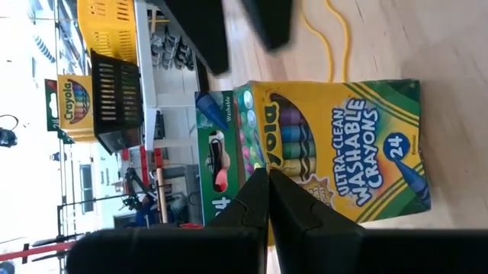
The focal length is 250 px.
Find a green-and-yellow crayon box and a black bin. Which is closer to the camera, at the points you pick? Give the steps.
Green-and-yellow crayon box: pixel (331, 132), depth ≈ 11.7 cm
Black bin: pixel (116, 76), depth ≈ 31.0 cm
Compare the depths: 11.7 < 31.0
Closer: green-and-yellow crayon box
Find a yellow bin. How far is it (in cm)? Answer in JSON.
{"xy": [105, 15], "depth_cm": 28.5}
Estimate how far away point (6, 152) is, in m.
2.926
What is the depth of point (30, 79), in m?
3.096
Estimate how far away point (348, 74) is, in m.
0.181
